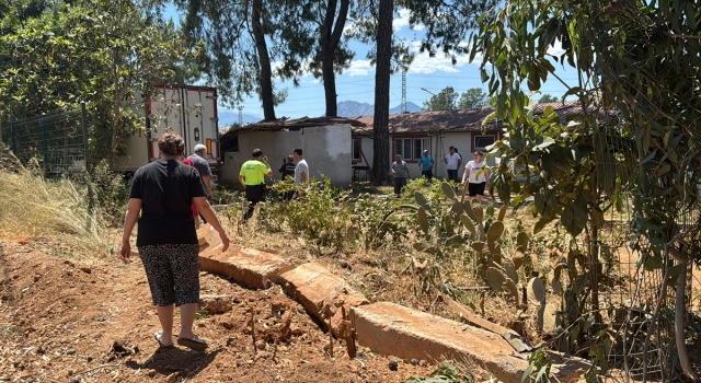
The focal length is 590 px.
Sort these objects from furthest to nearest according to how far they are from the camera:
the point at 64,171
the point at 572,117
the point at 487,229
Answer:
the point at 64,171, the point at 487,229, the point at 572,117

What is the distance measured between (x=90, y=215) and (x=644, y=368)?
8172mm

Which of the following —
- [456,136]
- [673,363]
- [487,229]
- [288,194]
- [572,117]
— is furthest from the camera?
[456,136]

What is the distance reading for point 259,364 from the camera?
3.70 meters

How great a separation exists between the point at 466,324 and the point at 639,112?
1.85 meters

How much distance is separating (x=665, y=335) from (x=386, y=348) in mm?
1615

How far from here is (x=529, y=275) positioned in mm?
5336

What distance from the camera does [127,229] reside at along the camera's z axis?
14.0ft

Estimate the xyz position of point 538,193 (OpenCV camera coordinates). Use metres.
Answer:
(1.12, 0.01, 3.53)

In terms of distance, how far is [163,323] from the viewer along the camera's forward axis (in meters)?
4.15

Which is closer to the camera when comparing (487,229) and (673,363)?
(673,363)

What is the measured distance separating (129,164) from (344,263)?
10816 millimetres

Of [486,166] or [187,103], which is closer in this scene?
[486,166]

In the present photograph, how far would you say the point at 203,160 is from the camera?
8.45 metres

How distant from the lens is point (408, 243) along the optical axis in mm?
6438

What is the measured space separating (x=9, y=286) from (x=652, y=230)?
5825mm

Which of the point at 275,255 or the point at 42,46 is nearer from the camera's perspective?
the point at 275,255

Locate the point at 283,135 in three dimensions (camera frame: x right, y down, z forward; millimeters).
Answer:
(-2558, -2142, 22531)

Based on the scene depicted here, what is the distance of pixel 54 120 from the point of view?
11891 mm

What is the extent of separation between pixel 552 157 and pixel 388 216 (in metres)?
3.05

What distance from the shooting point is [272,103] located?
27172 mm

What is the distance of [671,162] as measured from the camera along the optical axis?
2623mm

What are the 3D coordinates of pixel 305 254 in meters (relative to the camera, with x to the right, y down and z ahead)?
(-0.46, 0.64, 6.01)
